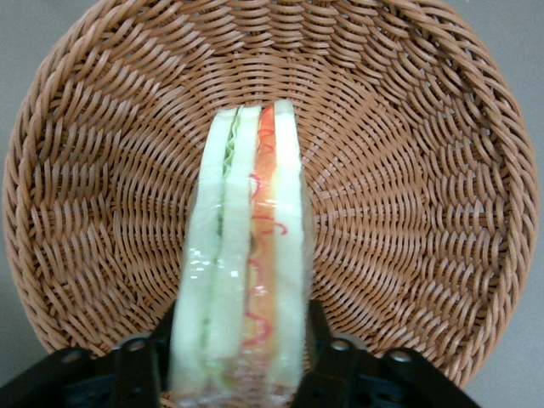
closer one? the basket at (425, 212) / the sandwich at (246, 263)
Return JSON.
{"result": "sandwich"}
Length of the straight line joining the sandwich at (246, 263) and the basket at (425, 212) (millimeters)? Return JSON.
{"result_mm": 151}
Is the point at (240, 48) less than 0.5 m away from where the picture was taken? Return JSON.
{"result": true}
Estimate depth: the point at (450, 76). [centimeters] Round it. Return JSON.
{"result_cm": 17}
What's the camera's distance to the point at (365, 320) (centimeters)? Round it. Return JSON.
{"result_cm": 23}
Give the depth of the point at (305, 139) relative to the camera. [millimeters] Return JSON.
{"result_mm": 213}
